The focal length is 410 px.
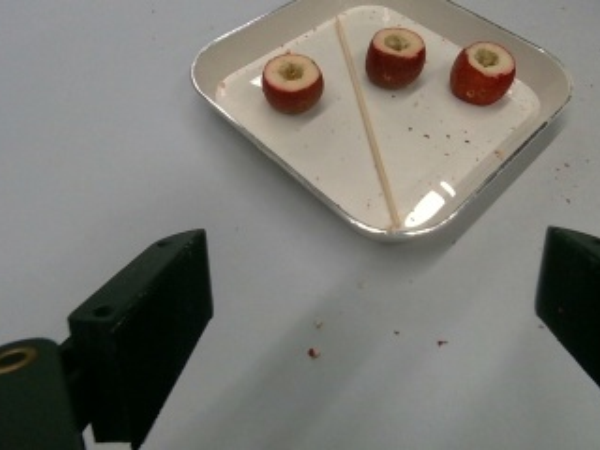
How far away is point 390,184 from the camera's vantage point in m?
0.180

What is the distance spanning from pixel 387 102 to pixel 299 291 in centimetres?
11.1

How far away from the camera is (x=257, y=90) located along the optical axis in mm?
215

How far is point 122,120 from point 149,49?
0.057 meters

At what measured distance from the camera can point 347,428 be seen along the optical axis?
0.433 ft

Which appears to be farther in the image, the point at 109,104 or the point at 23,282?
the point at 109,104

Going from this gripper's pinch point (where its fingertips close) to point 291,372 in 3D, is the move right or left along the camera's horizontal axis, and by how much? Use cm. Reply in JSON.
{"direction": "left", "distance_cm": 2.1}

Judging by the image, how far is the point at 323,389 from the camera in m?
0.139

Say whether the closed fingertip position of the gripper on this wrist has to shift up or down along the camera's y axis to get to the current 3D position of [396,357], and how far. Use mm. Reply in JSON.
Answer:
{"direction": "down", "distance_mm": 40}

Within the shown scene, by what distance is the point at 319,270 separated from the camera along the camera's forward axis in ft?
0.533

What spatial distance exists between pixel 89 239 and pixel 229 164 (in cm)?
6.7

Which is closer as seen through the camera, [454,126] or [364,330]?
[364,330]

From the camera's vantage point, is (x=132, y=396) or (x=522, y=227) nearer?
(x=132, y=396)

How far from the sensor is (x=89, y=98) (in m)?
0.220

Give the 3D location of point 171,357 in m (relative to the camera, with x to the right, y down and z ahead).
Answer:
(-0.025, 0.025, 0.080)

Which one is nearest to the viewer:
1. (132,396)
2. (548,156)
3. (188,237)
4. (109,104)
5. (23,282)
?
(132,396)

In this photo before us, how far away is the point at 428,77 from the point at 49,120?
19.6 centimetres

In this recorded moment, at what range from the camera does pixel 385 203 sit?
17.5 cm

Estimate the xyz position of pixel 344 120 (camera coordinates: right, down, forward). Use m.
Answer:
(0.022, -0.052, 0.201)

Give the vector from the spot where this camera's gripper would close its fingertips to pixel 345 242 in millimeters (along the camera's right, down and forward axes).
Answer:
(1, 0, 56)

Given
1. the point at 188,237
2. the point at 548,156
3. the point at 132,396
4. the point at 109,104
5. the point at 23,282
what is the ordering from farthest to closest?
the point at 109,104 > the point at 548,156 > the point at 23,282 > the point at 188,237 > the point at 132,396

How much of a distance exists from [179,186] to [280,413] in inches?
4.19

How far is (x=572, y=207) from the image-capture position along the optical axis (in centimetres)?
17.3

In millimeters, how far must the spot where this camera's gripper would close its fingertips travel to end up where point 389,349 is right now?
51

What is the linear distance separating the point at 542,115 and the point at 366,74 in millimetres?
92

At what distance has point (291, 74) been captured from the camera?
20.3 centimetres

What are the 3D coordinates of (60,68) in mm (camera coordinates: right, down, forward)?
(-131, -86, 233)
